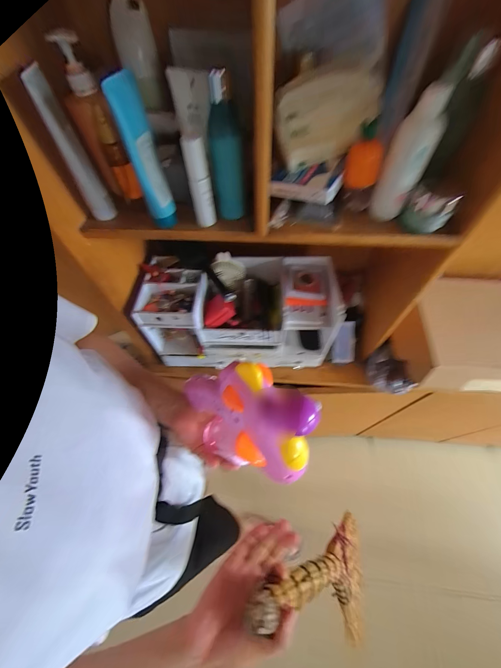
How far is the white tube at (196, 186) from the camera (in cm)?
36.1
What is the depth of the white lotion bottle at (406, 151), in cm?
34.3
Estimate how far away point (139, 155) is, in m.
0.318
